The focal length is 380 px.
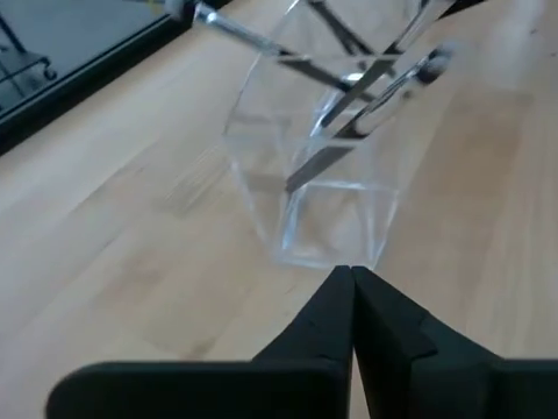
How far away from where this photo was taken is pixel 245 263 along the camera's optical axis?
202mm

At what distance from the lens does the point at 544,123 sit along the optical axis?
22.8cm

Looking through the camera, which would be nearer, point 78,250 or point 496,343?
point 496,343

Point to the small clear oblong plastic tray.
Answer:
[326,192]

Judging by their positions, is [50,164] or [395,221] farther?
[50,164]

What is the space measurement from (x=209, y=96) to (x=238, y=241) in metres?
0.168

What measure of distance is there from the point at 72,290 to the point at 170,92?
0.201 meters

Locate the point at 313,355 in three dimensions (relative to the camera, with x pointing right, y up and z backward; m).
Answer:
(0.005, -0.023, -0.058)

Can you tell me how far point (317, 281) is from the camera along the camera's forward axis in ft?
0.612

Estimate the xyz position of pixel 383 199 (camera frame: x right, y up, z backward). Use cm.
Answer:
(6.0, 0.6, -21.1)

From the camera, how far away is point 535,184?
0.648 ft

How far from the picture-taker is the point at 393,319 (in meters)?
0.069

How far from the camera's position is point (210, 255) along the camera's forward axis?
8.30 inches

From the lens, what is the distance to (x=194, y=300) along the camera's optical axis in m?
0.194

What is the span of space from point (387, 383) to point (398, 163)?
0.593 feet

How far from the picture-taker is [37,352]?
0.634ft

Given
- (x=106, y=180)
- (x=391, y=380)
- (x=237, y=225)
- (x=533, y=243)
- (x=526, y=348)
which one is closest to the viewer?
(x=391, y=380)

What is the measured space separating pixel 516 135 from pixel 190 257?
0.700 feet
